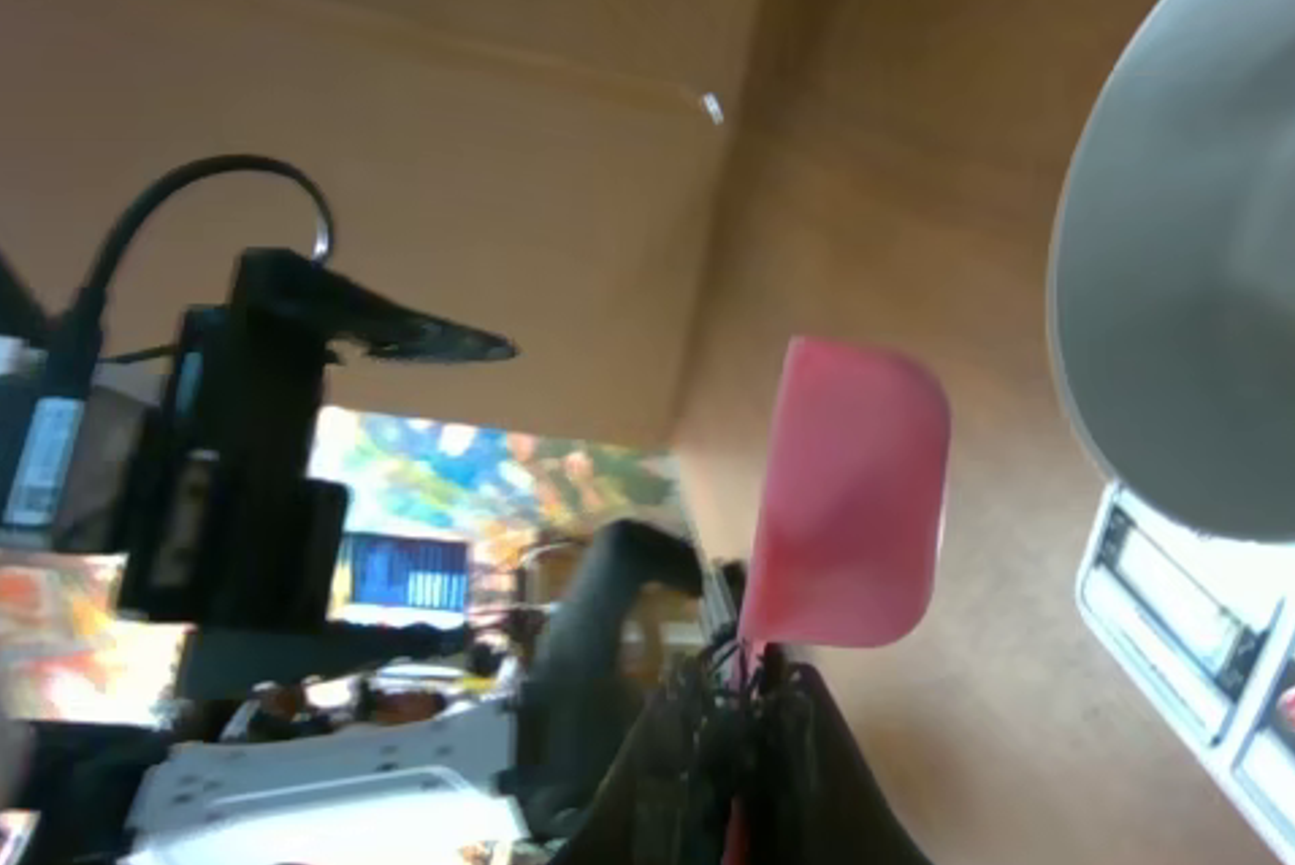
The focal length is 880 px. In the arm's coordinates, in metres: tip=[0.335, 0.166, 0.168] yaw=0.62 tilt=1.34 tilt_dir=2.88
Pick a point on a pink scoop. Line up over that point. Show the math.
Pink scoop: at (849, 532)
Spot straight below the gripper: right of the image
Gap right in the image ≈ 0.003 m
Gap up in the image ≈ 0.020 m
Image right, in the arm's axes = (cos(yaw), sin(yaw)) = (cos(0.62), sin(0.62)) = (0.814, 0.581)
Image up, in the arm's axes = (-sin(yaw), cos(yaw)) = (-0.581, 0.814)
Move = gap right × image right + gap up × image up = 0.003 × (0.814, 0.581) + 0.020 × (-0.581, 0.814) = (-0.009, 0.018) m
Target = tip + move = (0.335, 0.166) + (-0.009, 0.018) = (0.326, 0.184) m
Distance to move = √((-0.009)² + 0.018²) = 0.02012 m
Lined up already (within 0.02 m)? 0.02012 ≥ 0.02, so no
